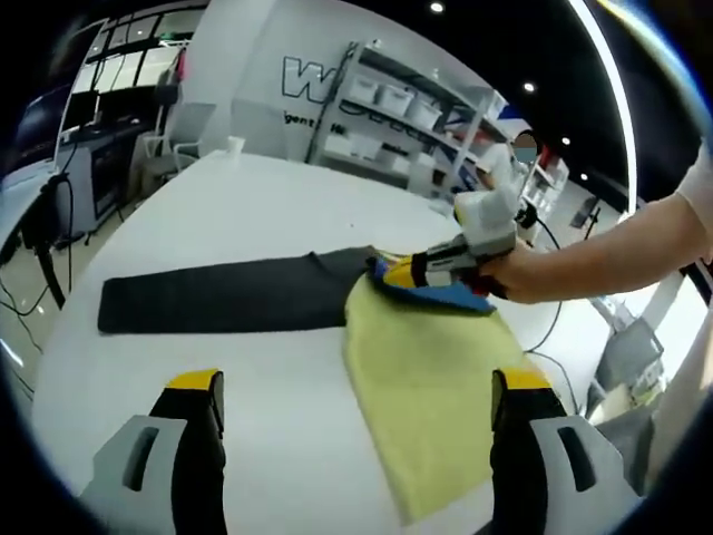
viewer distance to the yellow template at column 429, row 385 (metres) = 0.25
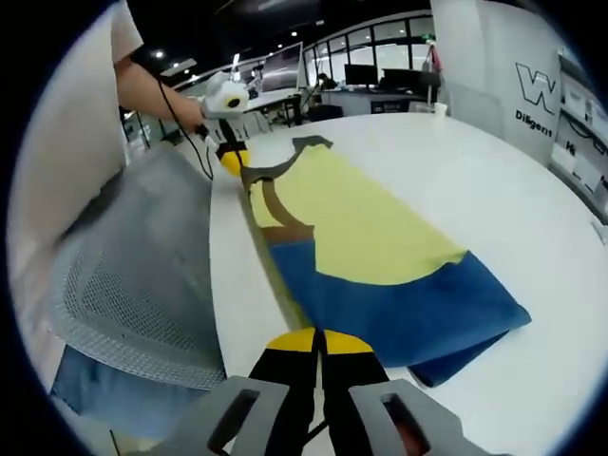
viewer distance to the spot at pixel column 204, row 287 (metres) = 0.21
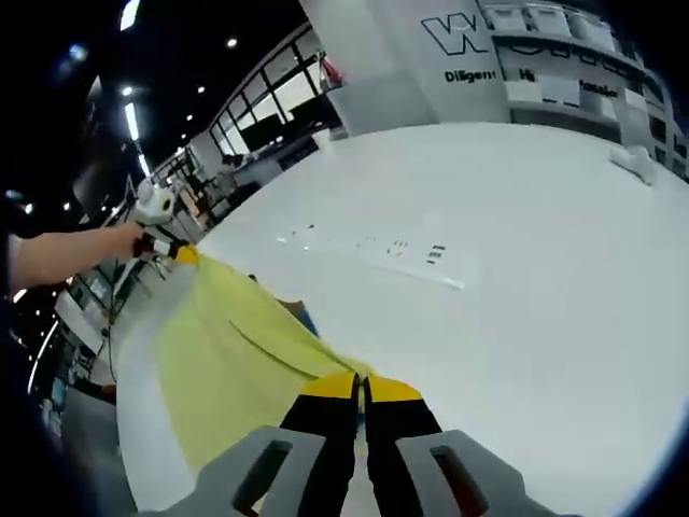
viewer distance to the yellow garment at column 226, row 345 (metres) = 0.20
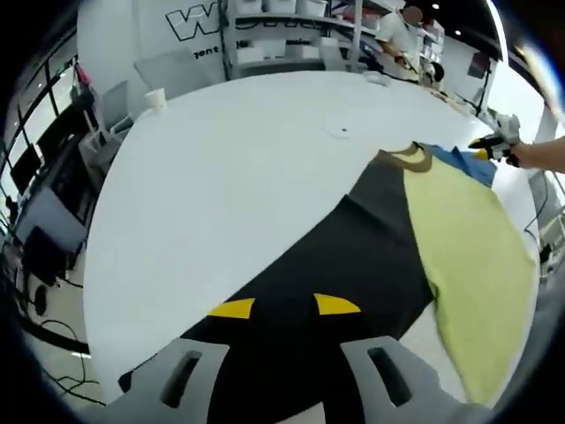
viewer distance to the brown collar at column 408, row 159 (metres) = 0.25
